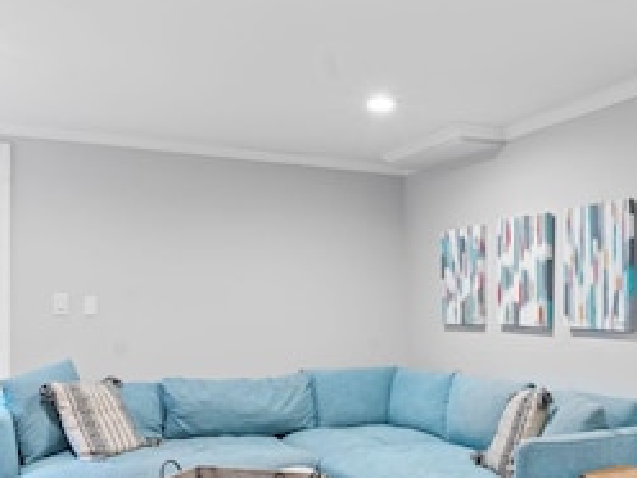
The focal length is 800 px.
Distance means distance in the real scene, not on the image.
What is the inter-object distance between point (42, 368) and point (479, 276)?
2.53 metres

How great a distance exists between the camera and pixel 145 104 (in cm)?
426

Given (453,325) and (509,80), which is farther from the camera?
(453,325)

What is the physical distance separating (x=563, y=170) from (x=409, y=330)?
195 centimetres

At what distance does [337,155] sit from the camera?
5.44m

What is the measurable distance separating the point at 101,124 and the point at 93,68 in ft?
3.64

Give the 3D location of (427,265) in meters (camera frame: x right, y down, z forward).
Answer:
(0.76, 0.19, 5.42)

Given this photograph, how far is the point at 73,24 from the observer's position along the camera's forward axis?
3.12 m

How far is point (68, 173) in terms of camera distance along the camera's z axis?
4915mm

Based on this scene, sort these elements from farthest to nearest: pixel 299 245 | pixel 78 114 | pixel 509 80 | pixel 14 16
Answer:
1. pixel 299 245
2. pixel 78 114
3. pixel 509 80
4. pixel 14 16

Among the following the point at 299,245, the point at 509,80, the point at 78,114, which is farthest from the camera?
the point at 299,245

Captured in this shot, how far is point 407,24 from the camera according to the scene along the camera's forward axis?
9.91 ft

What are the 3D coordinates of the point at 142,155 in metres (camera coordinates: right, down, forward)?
(-1.04, -0.49, 5.09)

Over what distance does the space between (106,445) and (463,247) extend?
2381 mm

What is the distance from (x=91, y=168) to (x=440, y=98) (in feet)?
7.16

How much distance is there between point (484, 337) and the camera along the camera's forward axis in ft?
15.5

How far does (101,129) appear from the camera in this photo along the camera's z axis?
4.87 metres

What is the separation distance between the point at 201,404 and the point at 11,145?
1.81 meters

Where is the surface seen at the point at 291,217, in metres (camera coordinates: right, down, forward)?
(-0.16, -0.13, 5.44)

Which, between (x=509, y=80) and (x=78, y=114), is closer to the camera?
(x=509, y=80)

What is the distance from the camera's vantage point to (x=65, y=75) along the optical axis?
3.78 metres

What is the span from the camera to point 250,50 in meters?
3.35

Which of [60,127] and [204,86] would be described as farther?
[60,127]
